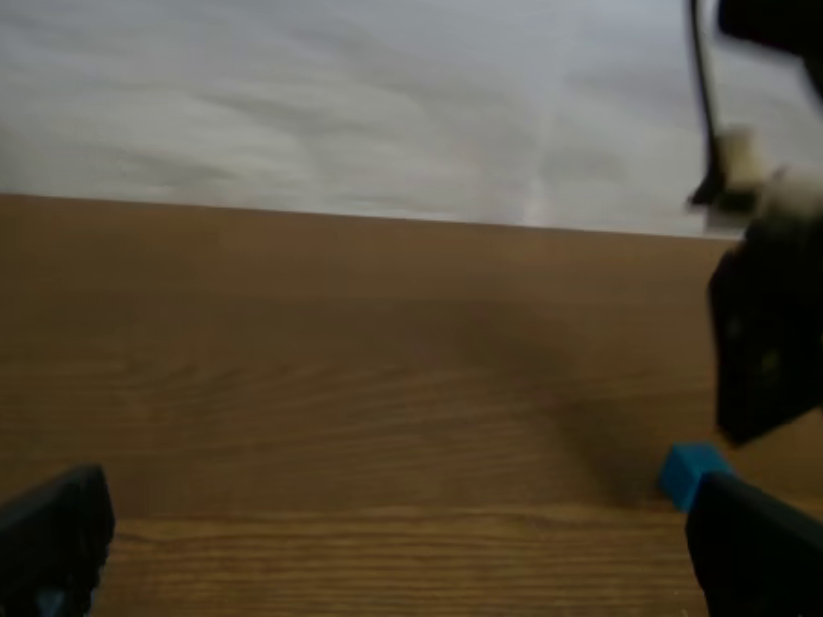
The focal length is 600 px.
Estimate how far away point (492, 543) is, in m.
0.30
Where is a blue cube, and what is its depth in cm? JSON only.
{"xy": [679, 480], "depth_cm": 33.9}
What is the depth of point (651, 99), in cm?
62.6
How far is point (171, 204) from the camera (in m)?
0.62
